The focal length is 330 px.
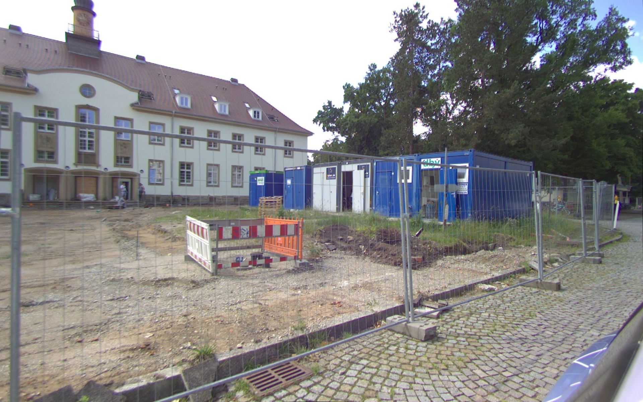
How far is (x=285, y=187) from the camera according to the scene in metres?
22.3

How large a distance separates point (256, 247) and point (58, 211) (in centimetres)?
2277

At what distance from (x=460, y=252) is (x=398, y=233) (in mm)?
1854

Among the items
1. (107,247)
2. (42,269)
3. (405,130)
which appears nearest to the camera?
(42,269)

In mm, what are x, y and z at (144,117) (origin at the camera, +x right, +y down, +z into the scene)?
(-17392, -7679, 33429)

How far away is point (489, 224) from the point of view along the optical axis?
11.7 meters

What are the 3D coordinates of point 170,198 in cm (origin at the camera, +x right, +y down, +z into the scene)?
(-1542, 16, 3499)

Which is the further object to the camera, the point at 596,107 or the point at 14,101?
the point at 596,107

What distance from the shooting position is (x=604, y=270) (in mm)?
7020

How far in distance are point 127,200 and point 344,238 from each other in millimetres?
29292

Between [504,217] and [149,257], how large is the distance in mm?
12630

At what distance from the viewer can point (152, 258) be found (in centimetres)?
886

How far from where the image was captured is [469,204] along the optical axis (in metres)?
12.4

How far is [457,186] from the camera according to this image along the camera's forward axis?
34.3 feet

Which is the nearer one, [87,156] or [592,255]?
[592,255]

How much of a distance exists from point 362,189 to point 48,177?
1214 inches

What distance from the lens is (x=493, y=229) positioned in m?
11.7

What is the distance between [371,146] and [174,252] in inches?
2278

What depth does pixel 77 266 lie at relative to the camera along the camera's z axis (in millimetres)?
8053

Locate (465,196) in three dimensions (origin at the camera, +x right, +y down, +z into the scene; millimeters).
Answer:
(5555, -9, 12485)

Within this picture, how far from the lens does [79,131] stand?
30.4 metres

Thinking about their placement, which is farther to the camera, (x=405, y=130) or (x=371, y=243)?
(x=405, y=130)

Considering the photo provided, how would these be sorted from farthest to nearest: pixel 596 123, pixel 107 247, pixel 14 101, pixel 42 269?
pixel 596 123, pixel 14 101, pixel 107 247, pixel 42 269
